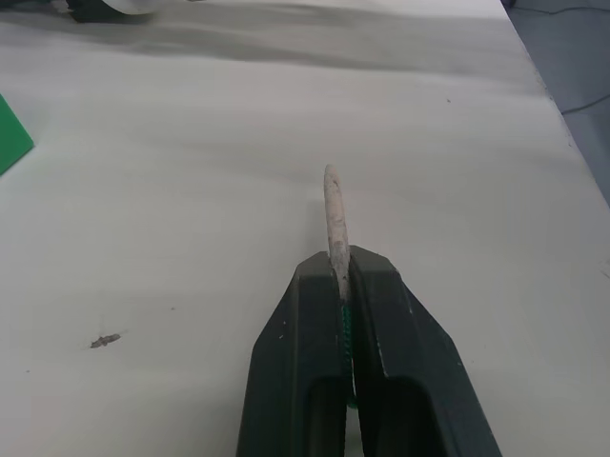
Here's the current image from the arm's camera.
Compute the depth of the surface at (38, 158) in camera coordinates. 15 centimeters
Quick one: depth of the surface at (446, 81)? 19 centimeters
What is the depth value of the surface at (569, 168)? 15 centimeters
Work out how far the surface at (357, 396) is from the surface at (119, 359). 6 centimeters
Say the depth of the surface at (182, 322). 10 centimeters
